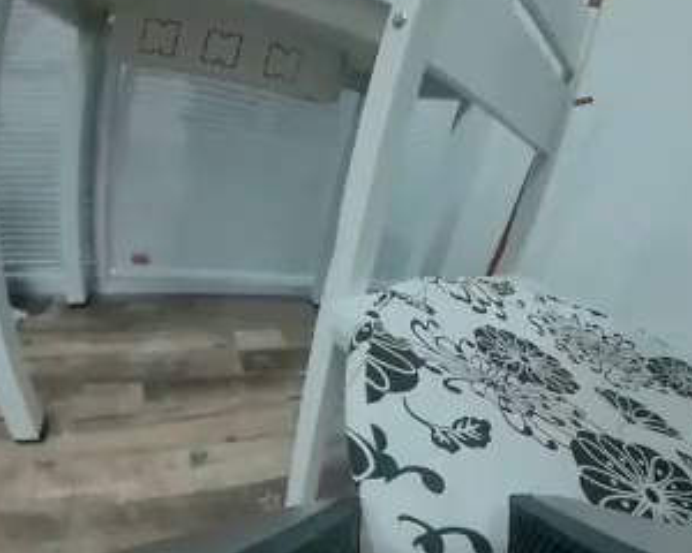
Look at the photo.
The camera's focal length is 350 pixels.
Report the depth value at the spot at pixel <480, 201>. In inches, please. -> That's 53.1 inches.
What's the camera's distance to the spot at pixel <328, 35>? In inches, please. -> About 26.2 inches.
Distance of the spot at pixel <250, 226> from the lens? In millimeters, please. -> 1081 millimeters.
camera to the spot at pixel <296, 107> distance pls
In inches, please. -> Close to 38.6 inches.
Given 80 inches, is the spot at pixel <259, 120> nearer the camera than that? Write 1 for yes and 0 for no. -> 1
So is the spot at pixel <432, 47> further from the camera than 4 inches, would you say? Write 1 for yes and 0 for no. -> 1
